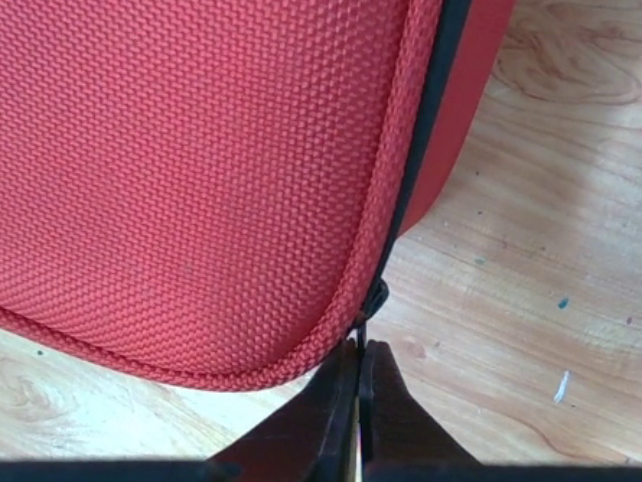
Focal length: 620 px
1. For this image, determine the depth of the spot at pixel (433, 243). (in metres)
0.198 m
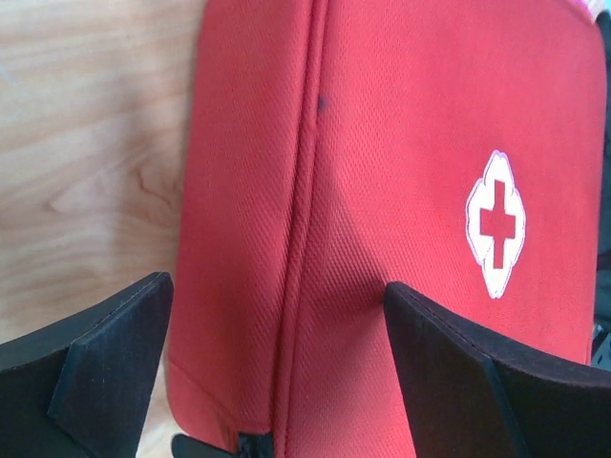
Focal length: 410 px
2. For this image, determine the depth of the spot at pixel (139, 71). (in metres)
0.186 m
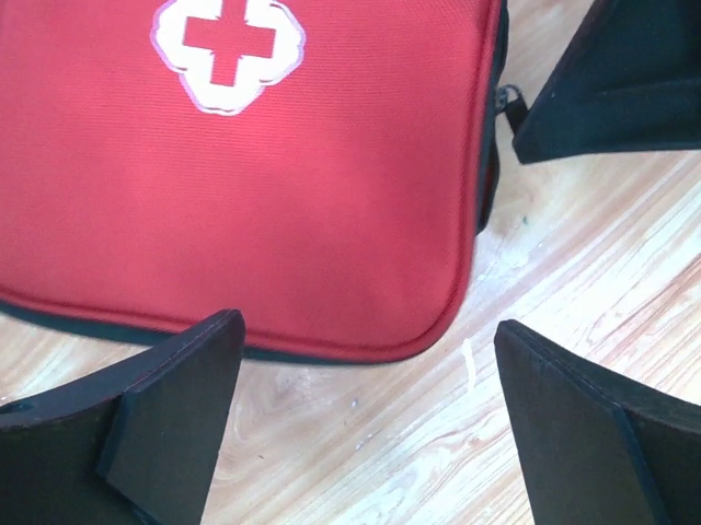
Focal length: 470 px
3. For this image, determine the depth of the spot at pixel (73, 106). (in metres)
0.199 m
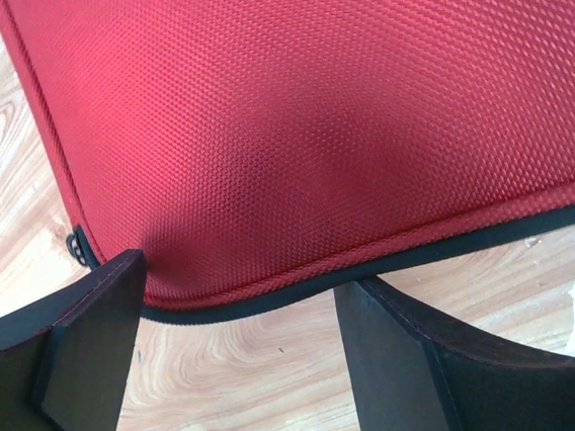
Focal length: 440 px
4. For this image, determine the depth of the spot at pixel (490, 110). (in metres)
0.110 m
